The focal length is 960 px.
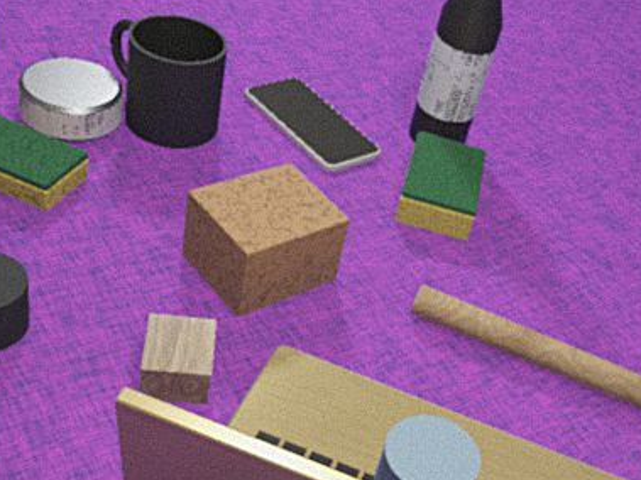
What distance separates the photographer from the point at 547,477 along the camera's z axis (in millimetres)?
655

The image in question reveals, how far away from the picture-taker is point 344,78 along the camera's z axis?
1.044m

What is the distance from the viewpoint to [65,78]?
34.83 inches

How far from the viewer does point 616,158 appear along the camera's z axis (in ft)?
3.365

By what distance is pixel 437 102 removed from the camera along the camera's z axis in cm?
93.3

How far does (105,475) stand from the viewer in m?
0.619

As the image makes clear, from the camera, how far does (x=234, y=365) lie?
2.317ft

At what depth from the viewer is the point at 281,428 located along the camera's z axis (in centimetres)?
65.3

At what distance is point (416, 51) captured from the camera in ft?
3.681
